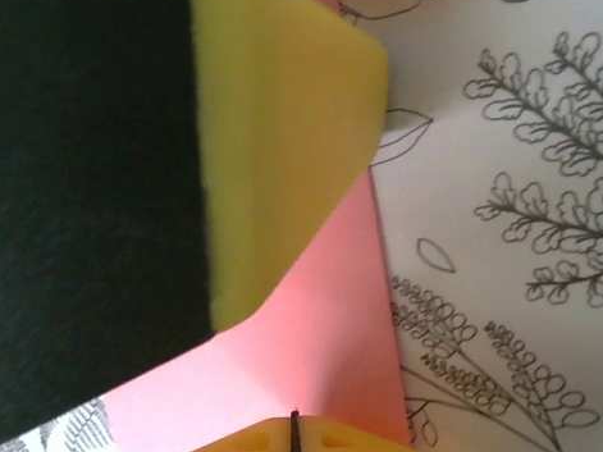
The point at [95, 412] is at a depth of 6.3 in.
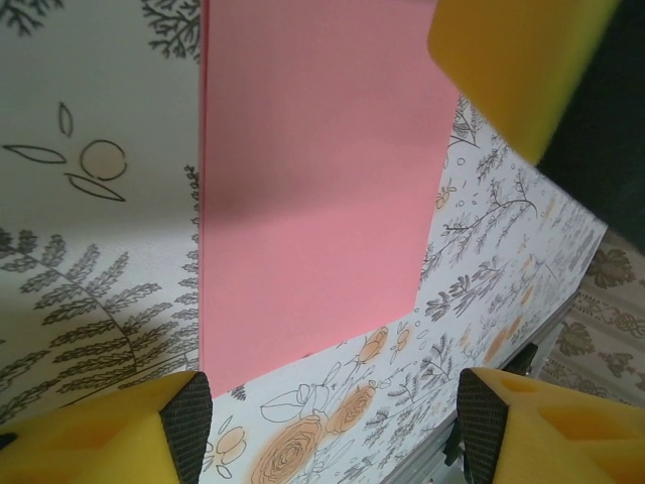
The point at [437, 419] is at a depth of 12.6 in.
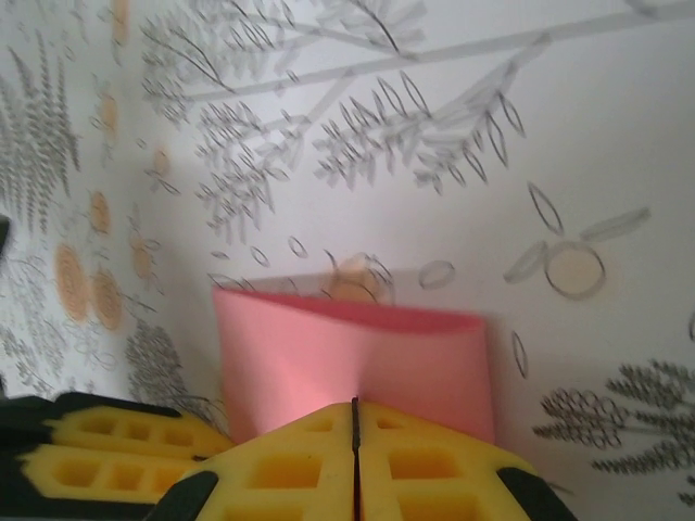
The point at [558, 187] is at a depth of 2.8 in.
